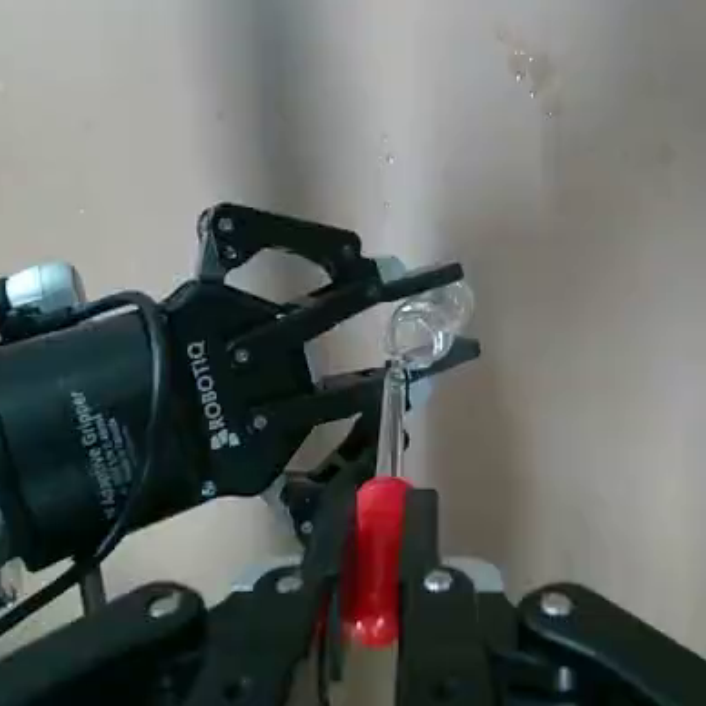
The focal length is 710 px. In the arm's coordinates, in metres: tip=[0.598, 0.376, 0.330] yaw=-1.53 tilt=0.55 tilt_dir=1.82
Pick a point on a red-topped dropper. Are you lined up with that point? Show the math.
Red-topped dropper: pixel (375, 572)
Where the gripper would land: (685, 260)
Gap right in the image ≈ 0.012 m, ignoring height (the point only appears left of the landing spot because of the viewpoint)
Gap up in the image ≈ 0.005 m, ignoring height (the point only appears below the landing spot because of the viewpoint)
Image right, in the arm's axes = (cos(yaw), sin(yaw)) = (cos(-1.53), sin(-1.53)) = (0.041, -0.999)
Image up, in the arm's axes = (-sin(yaw), cos(yaw)) = (0.999, 0.041)
Move = gap right × image right + gap up × image up = 0.012 × (0.041, -0.999) + 0.005 × (0.999, 0.041) = (0.005, -0.012) m
Target = tip + move = (0.598, 0.376) + (0.005, -0.012) = (0.603, 0.364) m
Length of the move = √(0.005² + (-0.012)²) = 0.013 m
Lined up (within 0.02 m)? 0.013 < 0.02, so yes
